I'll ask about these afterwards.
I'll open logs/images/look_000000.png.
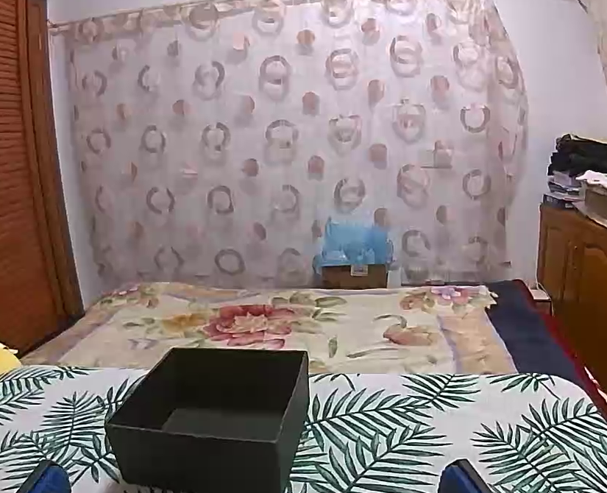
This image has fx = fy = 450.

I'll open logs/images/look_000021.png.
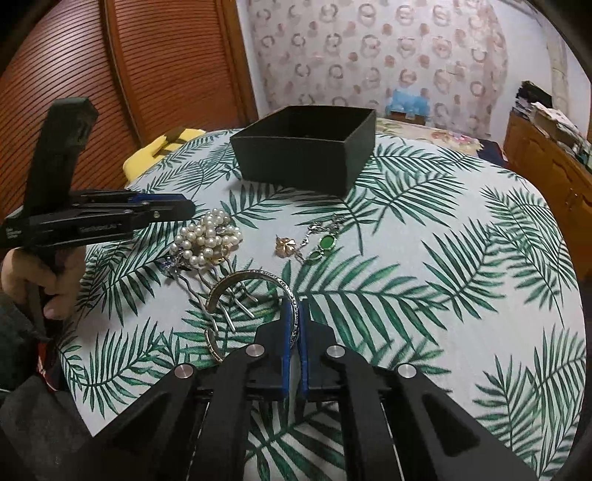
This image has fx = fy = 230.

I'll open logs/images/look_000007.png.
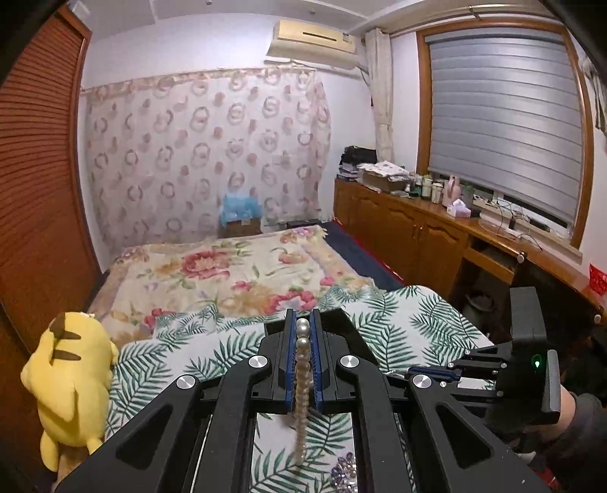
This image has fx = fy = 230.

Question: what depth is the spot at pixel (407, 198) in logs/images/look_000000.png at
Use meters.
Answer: 2.19m or so.

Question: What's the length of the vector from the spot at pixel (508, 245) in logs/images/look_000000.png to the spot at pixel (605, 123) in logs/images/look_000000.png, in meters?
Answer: It comes to 0.89m.

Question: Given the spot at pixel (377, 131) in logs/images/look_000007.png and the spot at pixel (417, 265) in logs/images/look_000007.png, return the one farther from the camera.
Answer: The spot at pixel (377, 131) in logs/images/look_000007.png.

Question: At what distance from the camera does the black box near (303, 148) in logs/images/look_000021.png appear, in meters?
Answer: 0.19m, roughly.

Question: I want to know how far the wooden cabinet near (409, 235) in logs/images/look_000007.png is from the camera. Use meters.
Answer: Looks like 1.55m.

